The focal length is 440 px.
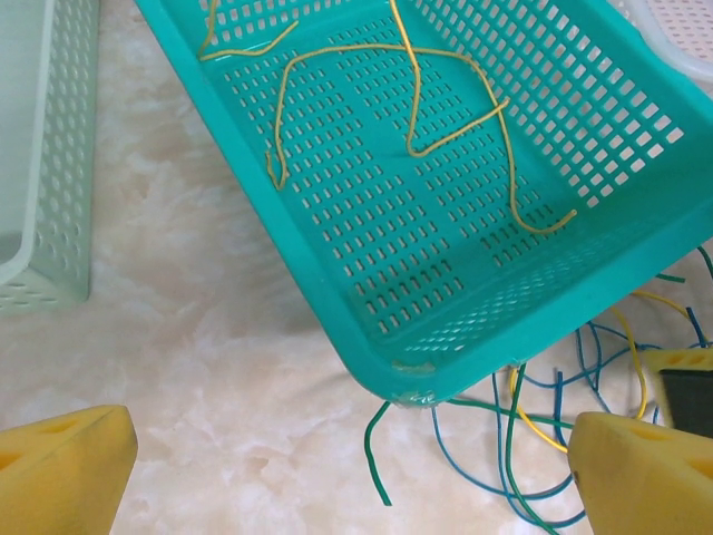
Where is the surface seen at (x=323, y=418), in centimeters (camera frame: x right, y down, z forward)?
(-1.6, 9.0, 26.8)

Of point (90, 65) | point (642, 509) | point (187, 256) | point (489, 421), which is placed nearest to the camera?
point (642, 509)

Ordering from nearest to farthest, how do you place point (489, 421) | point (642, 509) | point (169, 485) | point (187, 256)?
point (642, 509) → point (169, 485) → point (489, 421) → point (187, 256)

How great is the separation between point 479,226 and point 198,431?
23.6 cm

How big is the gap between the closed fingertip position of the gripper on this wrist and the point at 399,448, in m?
0.19

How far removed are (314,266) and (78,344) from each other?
0.18 m

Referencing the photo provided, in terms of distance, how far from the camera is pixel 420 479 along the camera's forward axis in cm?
26.0

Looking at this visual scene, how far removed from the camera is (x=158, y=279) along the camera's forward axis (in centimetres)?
29.3

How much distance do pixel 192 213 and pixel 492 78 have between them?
261mm

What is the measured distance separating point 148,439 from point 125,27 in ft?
1.11

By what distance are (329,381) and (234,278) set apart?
0.09m

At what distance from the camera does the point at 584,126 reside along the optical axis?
30.6 cm

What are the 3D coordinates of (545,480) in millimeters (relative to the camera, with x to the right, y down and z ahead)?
(120, 128, 265)

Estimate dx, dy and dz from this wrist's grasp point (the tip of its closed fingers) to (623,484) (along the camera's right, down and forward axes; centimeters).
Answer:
(4.8, 0.4, -1.6)

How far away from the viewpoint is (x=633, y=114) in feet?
0.91

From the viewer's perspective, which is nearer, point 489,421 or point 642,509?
point 642,509

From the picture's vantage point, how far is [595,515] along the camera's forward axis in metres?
0.09

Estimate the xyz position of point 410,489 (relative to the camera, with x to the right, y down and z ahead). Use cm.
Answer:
(3.6, 12.9, 25.7)

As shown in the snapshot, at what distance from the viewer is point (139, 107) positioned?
34.4cm

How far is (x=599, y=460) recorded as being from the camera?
0.277 ft

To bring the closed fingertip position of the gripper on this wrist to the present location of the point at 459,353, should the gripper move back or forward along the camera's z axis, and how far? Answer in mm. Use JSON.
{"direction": "forward", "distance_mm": 94}

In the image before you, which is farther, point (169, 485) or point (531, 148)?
point (531, 148)

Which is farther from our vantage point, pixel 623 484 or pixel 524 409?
pixel 524 409

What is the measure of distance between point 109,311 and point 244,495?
0.14m

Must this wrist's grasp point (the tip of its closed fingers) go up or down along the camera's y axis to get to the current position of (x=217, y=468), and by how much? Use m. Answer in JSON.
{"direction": "down", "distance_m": 0.080}

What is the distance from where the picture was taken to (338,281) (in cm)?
29.9

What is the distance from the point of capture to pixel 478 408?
278 millimetres
